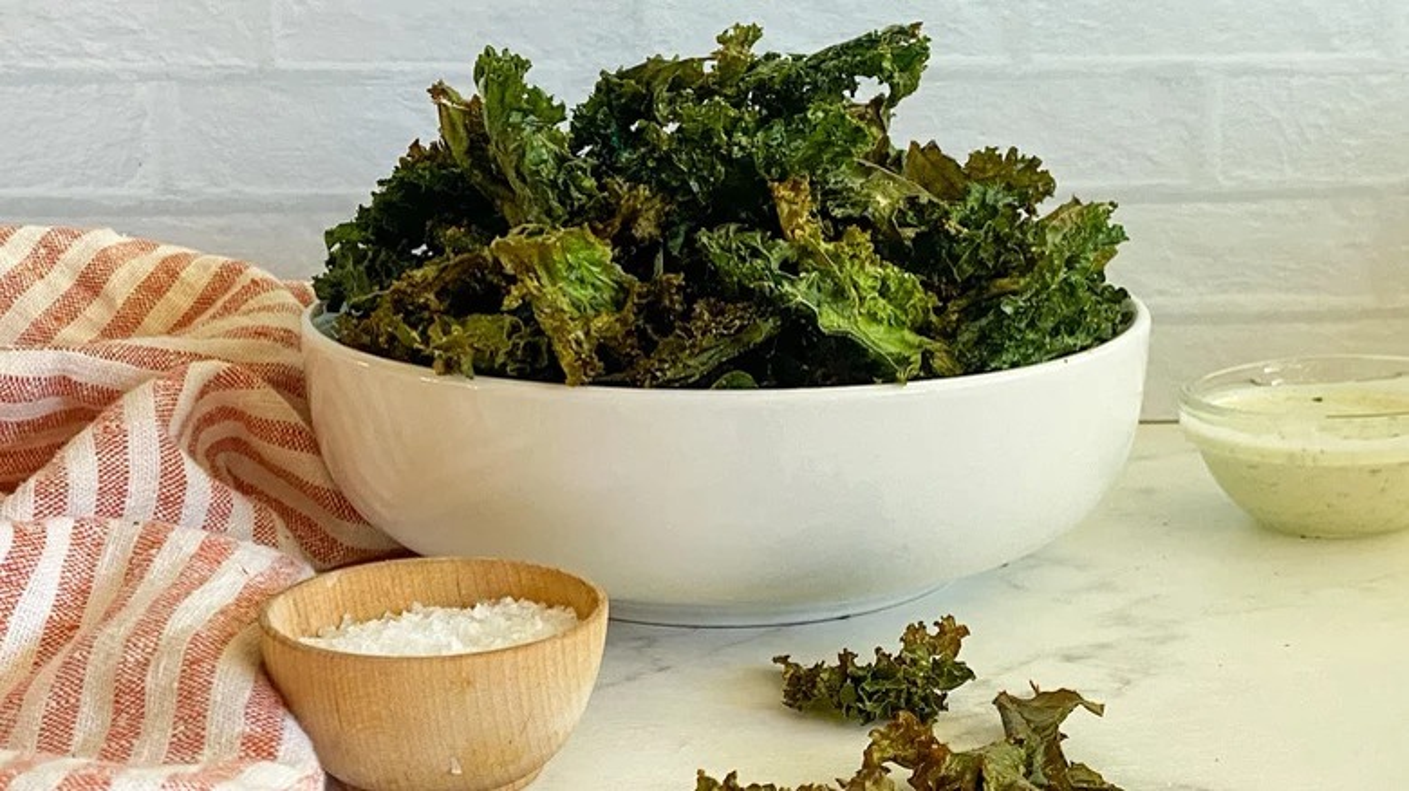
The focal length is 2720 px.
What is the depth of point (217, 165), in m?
0.955
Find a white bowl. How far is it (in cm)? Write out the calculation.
Location: (730, 475)
Endpoints: (333, 468), (1113, 475)
Size in pixels = sqrt((1113 - 333)**2 + (475 - 468)**2) = 780 px
True size ~ 20.1 cm
Depth = focal length * true size / size in pixels = 2720 * 20.1 / 780 = 70.1 cm
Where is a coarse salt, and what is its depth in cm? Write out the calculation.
Location: (448, 629)
Endpoints: (304, 640), (575, 618)
Size in pixels = sqrt((575 - 304)**2 + (640 - 618)**2) = 272 px
True size ~ 6.5 cm
Depth = focal length * true size / size in pixels = 2720 * 6.5 / 272 = 65.0 cm
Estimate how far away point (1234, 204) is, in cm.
96.3
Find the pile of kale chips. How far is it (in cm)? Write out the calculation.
Location: (719, 235)
Endpoints: (336, 228), (1124, 235)
Size in pixels = sqrt((1124 - 336)**2 + (235 - 228)**2) = 788 px
True size ~ 20.6 cm
Depth = focal length * true size / size in pixels = 2720 * 20.6 / 788 = 71.1 cm
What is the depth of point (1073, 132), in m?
0.957
